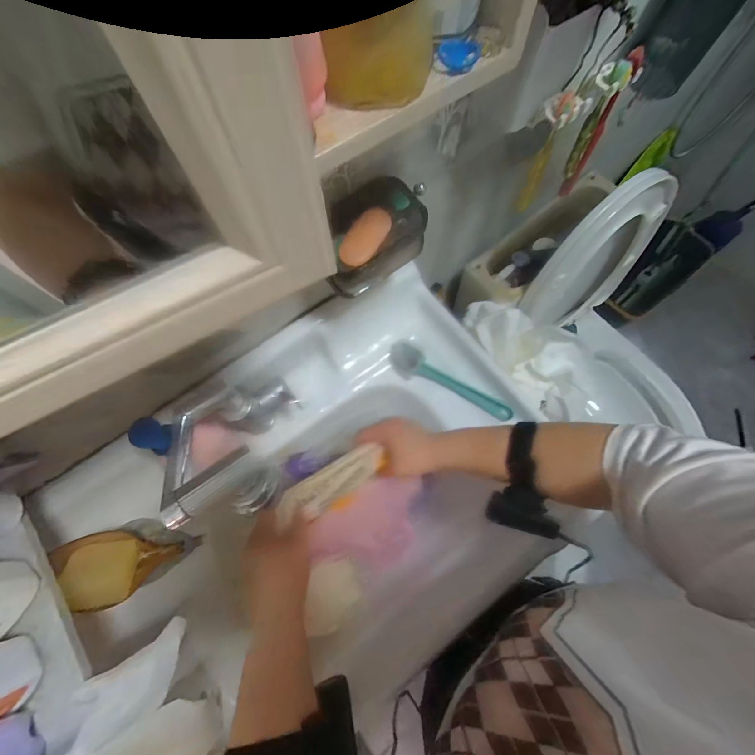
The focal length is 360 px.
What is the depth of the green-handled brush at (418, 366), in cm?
57.8
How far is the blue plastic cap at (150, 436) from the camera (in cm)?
39.9
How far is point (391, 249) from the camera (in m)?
0.401
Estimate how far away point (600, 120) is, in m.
0.446
